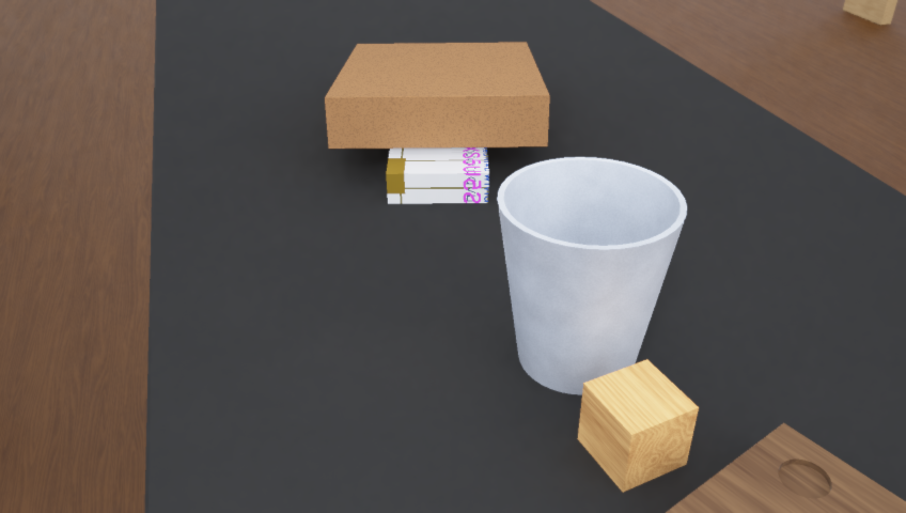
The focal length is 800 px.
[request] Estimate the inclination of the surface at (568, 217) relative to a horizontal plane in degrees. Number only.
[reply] 82
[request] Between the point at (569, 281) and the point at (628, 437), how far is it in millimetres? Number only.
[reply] 72
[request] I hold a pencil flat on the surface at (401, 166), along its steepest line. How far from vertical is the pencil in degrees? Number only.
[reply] 90
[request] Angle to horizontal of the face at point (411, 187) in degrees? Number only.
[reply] 90
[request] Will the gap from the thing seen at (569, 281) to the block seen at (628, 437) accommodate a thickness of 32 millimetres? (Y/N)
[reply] N
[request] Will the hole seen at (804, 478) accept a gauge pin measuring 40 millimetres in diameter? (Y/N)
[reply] N
